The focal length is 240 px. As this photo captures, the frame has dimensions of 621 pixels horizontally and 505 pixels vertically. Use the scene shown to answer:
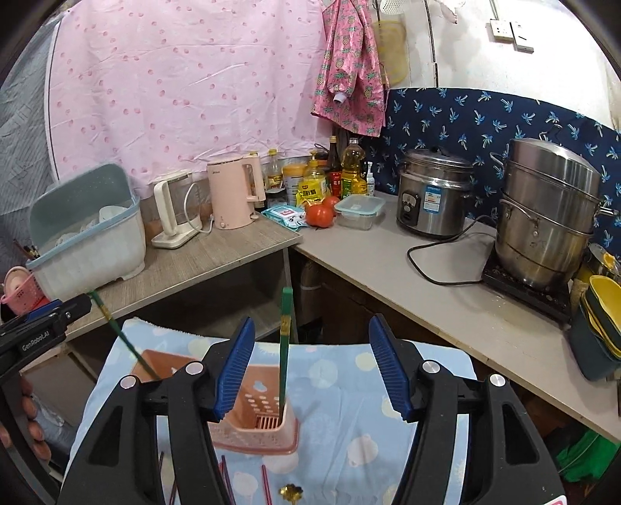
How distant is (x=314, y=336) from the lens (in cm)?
107.5

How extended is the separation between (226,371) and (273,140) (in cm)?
102.9

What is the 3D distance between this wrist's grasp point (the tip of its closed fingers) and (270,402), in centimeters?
20.7

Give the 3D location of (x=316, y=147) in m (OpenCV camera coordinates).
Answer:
(0.021, -0.530, 1.033)

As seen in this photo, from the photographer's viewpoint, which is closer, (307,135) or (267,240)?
(267,240)

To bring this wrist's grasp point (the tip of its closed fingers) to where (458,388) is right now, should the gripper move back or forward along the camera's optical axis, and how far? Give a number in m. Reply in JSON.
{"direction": "back", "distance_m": 0.069}

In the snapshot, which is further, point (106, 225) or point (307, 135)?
point (307, 135)

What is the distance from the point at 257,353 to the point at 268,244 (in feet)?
1.108

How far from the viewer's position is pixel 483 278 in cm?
47.0

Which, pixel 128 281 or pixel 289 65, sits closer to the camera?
pixel 128 281

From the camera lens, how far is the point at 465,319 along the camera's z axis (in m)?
0.407

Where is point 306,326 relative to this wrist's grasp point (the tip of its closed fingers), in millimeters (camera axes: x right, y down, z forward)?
(-27, 247, 895)

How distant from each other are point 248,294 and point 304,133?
773mm

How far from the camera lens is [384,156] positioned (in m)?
1.047

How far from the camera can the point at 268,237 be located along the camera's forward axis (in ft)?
2.297

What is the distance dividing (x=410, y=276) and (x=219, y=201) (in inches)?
24.28

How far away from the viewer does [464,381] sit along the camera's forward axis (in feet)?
0.218

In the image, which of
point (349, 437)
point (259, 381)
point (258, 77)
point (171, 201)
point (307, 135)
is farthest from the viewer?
point (307, 135)

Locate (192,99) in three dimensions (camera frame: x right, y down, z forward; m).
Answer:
(-0.422, -0.569, 0.627)

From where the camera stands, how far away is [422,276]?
543 mm

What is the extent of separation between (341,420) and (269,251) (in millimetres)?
469

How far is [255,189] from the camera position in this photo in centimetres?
74.8

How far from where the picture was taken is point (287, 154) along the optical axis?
1012 mm

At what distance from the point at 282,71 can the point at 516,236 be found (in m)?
1.047

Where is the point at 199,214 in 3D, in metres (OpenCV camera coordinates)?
(-0.394, -0.165, 0.767)

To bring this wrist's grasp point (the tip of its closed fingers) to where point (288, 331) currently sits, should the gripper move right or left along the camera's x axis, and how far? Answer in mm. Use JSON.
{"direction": "left", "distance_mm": 20}

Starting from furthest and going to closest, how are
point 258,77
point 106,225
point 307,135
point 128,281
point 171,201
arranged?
point 307,135
point 258,77
point 171,201
point 128,281
point 106,225
